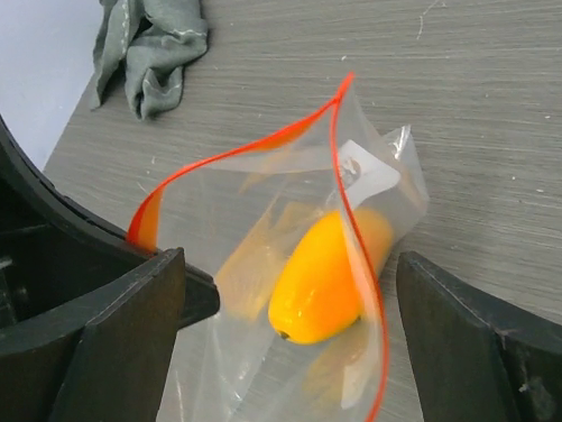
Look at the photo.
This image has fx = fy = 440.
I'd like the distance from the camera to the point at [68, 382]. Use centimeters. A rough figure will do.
Looks like 8 centimeters.
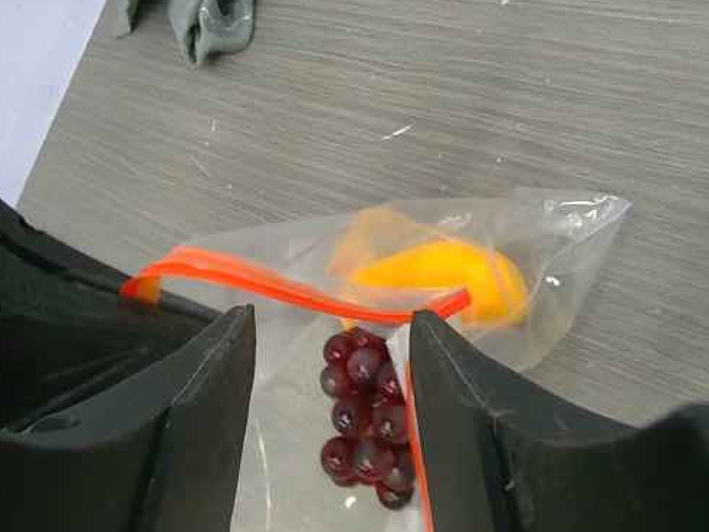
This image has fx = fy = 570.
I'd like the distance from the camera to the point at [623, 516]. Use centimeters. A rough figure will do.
Looks like 5 centimeters.
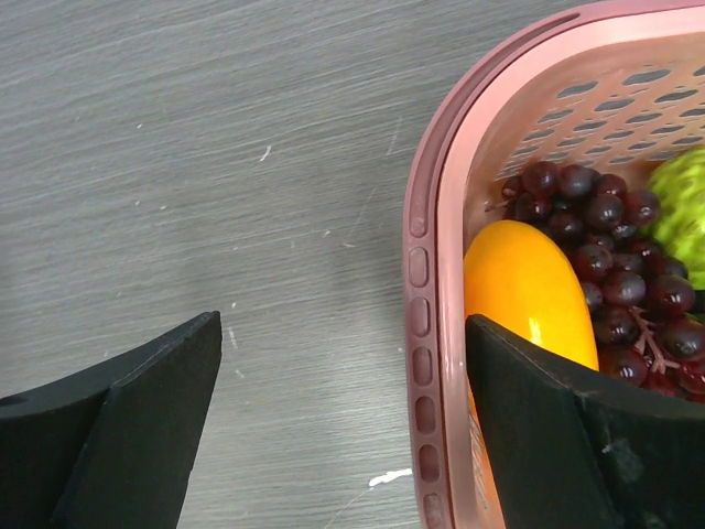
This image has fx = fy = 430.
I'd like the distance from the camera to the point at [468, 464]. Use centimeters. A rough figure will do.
Looks like 12 centimeters.
